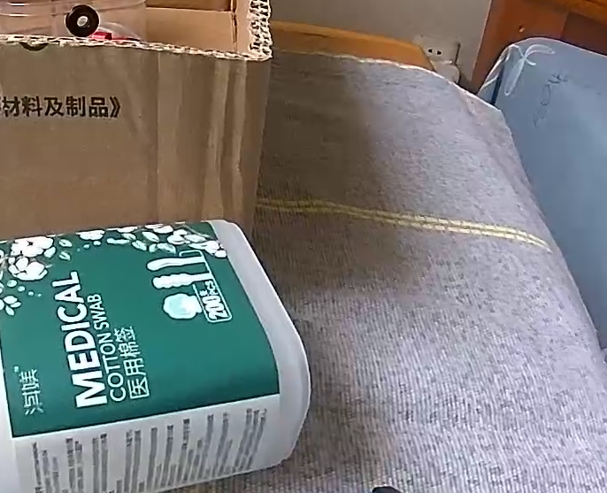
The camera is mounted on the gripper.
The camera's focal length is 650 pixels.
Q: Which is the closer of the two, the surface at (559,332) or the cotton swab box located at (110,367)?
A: cotton swab box located at (110,367)
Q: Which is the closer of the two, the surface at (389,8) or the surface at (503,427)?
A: surface at (503,427)
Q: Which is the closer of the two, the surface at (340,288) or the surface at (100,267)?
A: surface at (100,267)
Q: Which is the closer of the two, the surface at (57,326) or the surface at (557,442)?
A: surface at (57,326)
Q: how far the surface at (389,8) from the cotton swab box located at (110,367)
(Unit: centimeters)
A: 109.5
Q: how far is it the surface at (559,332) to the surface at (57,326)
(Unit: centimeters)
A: 17.5
